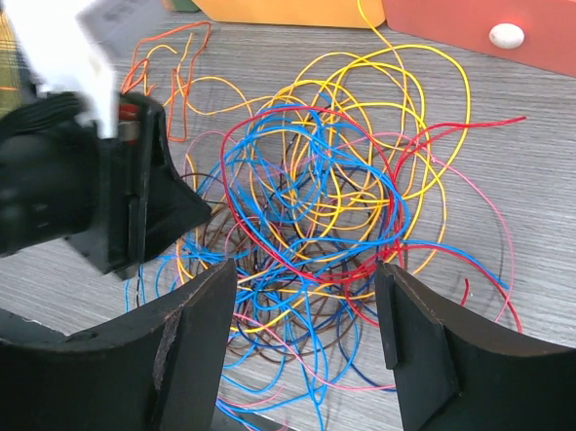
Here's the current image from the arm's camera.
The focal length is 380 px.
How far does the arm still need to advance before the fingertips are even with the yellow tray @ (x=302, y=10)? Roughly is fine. About 25 centimetres.
